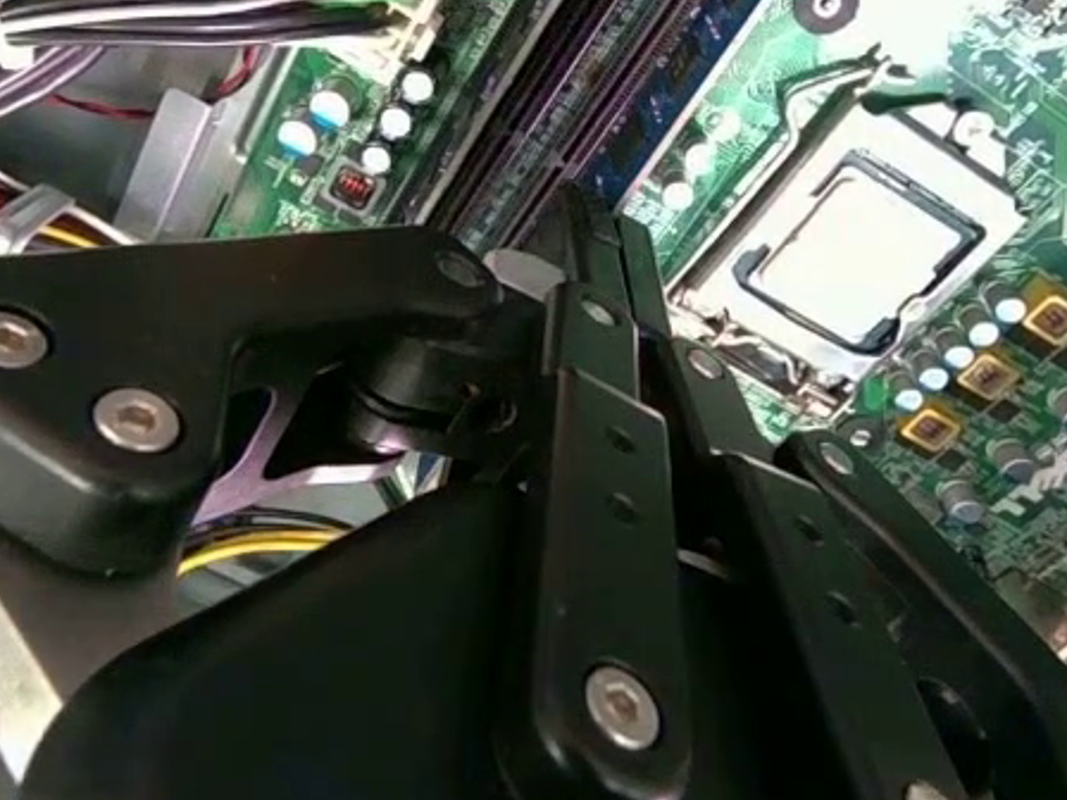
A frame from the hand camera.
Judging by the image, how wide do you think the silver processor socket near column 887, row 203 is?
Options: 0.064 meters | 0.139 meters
0.064 meters
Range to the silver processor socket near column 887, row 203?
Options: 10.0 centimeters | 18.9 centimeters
18.9 centimeters
